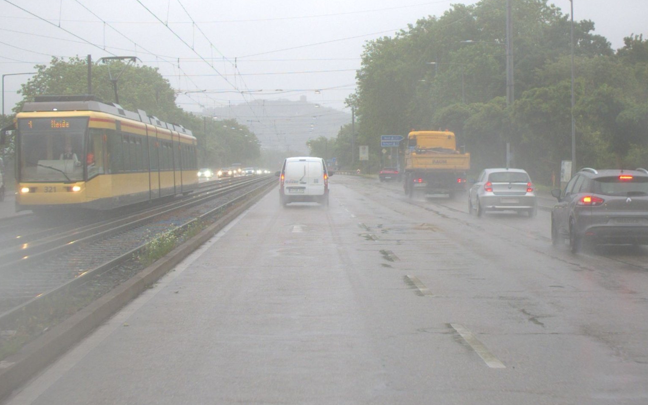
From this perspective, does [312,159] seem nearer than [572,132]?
Yes

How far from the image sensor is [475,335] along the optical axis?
42.2 feet

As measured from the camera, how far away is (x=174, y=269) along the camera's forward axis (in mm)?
19618

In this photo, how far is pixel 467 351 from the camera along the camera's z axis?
468 inches

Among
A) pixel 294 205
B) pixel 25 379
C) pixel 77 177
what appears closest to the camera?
pixel 25 379

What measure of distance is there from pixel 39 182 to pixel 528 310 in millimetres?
27019

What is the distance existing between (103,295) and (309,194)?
33805 mm

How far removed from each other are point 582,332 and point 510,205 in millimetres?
28251

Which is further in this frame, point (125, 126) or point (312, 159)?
point (312, 159)

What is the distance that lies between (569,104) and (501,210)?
2553 cm

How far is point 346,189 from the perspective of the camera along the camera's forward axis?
50.3 m

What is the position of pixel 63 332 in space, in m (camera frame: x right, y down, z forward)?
(-2.22, 1.10, 12.46)

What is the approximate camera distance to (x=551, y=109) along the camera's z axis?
65821mm

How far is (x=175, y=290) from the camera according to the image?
56.9ft

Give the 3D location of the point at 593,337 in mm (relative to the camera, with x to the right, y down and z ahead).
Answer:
(2370, 1183, 12835)

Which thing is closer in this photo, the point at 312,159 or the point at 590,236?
the point at 590,236

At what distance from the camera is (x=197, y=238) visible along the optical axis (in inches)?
1052

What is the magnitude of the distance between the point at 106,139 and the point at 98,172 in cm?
95

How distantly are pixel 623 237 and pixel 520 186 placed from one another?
17883mm

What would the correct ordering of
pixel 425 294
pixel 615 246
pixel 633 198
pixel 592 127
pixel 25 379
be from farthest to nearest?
pixel 592 127 > pixel 633 198 > pixel 615 246 > pixel 425 294 > pixel 25 379

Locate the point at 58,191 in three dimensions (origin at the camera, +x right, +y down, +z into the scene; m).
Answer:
(-7.27, -0.30, 39.98)

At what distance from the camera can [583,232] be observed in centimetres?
2391

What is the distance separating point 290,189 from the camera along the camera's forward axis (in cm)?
5014
